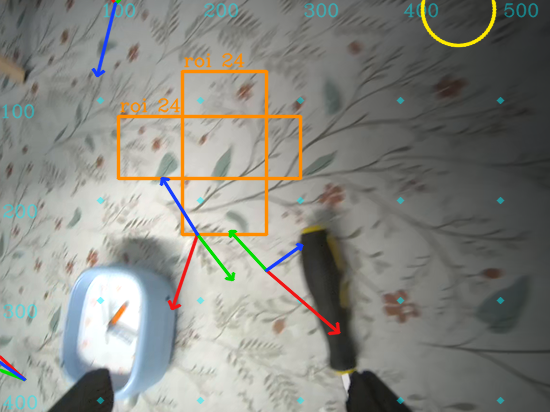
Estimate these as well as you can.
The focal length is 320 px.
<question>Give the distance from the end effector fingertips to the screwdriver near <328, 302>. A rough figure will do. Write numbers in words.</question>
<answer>Twelve centimetres</answer>
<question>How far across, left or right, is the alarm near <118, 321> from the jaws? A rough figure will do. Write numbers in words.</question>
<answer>Left ten centimetres</answer>
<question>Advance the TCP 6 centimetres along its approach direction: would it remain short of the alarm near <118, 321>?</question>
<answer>Yes</answer>
